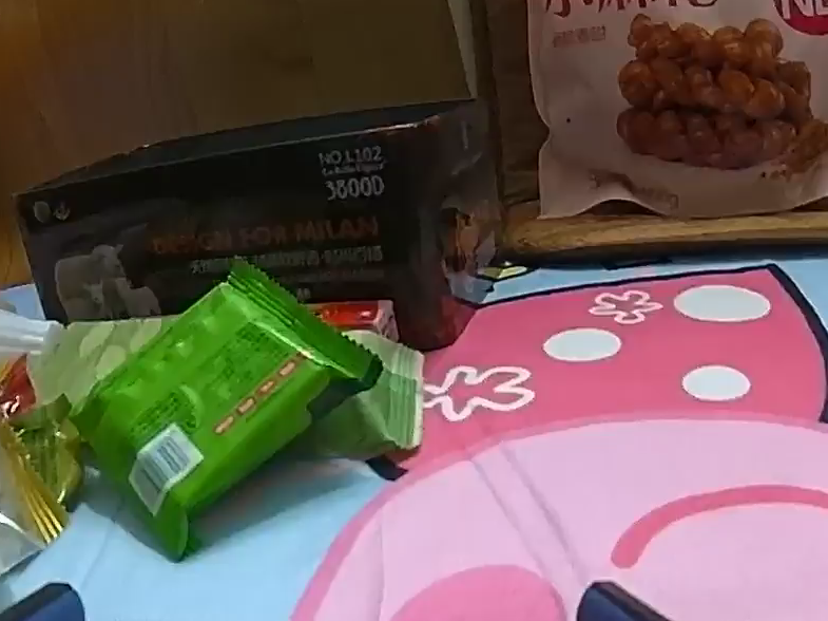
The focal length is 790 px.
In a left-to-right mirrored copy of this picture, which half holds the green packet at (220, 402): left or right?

Right.

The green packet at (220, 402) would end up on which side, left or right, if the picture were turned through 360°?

Left.

